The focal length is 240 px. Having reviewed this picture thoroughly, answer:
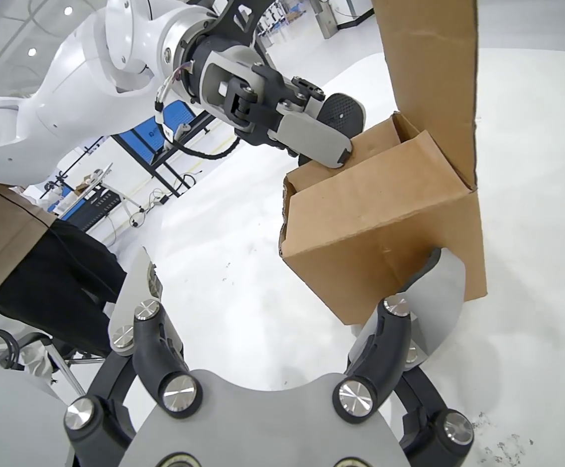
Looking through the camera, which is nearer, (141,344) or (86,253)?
(141,344)

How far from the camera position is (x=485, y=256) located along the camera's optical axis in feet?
0.501

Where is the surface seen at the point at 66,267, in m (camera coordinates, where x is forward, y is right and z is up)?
(0.671, -0.658, -0.104)

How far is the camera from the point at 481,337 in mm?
128

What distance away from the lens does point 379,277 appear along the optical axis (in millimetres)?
129

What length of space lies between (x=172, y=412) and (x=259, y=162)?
17.01 inches

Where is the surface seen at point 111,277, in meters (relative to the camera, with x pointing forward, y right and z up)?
(0.799, -0.612, -0.160)

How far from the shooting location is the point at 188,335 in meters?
0.249

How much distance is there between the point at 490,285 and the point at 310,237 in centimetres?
11.6

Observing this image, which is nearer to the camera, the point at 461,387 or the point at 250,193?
the point at 461,387

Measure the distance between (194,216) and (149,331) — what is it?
401 mm

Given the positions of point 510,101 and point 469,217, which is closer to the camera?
point 469,217

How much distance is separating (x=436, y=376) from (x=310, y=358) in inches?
3.08

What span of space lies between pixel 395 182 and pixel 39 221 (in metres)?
0.910

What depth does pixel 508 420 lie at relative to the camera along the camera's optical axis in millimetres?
102

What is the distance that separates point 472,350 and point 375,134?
14.0 cm

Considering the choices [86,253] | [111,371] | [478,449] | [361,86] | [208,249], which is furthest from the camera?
[86,253]

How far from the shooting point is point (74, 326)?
0.658m

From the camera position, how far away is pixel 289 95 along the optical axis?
0.172m

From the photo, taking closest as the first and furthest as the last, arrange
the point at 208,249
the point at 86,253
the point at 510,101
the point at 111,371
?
the point at 111,371 → the point at 510,101 → the point at 208,249 → the point at 86,253

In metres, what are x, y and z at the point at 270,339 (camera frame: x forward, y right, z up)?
(0.196, -0.015, -0.089)

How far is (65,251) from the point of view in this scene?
0.673 meters

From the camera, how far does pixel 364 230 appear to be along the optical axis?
0.361 feet
